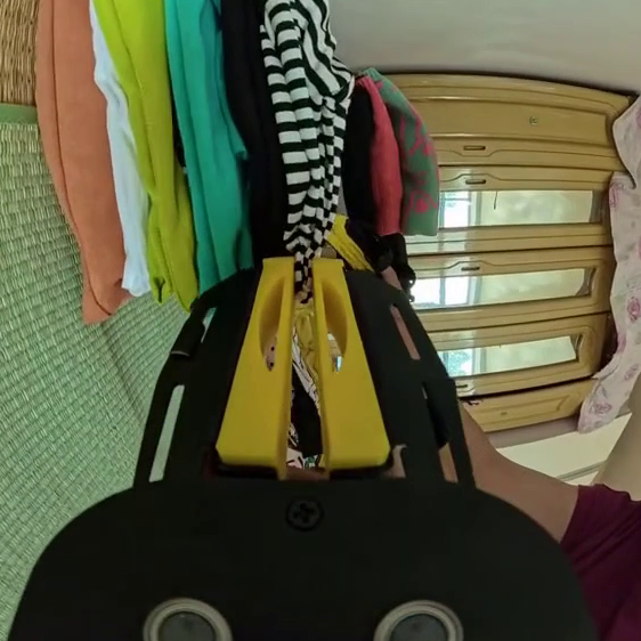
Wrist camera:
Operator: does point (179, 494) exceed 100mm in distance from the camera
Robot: no
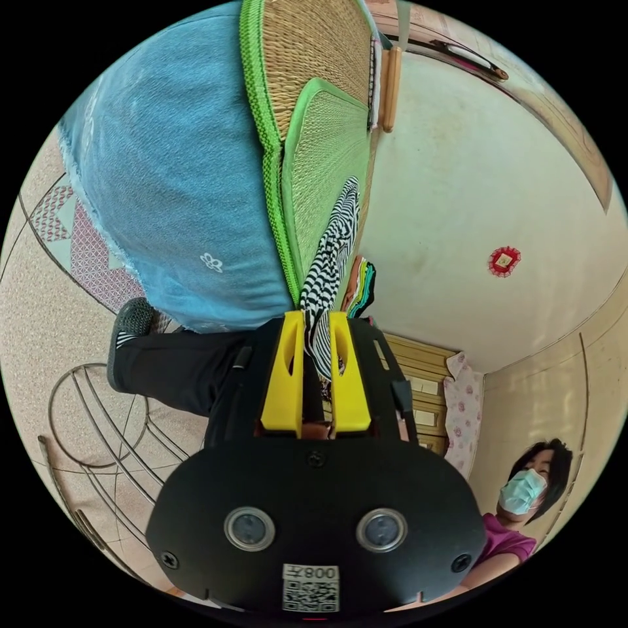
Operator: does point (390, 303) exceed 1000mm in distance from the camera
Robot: yes
